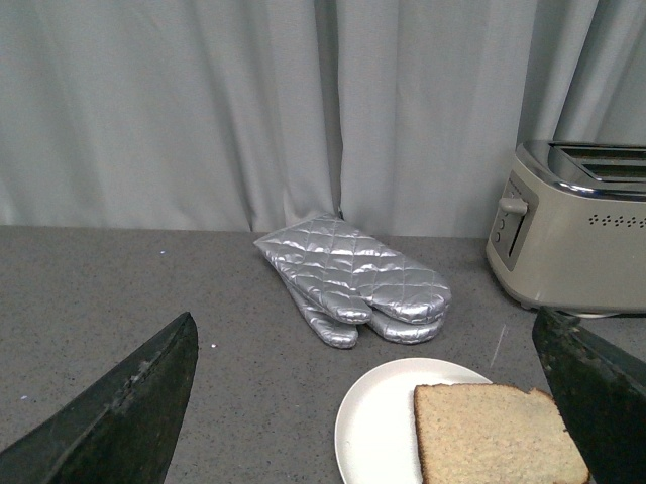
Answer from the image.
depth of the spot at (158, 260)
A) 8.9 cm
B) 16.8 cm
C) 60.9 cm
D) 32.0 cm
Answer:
C
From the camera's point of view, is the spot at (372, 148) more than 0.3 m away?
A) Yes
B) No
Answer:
A
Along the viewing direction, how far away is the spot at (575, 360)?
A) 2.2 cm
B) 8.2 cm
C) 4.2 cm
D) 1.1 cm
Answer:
B
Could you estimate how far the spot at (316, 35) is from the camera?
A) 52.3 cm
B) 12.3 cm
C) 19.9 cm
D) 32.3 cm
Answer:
A
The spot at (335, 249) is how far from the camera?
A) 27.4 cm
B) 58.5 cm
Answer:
B
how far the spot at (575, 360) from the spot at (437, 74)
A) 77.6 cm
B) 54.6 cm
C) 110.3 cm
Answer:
B
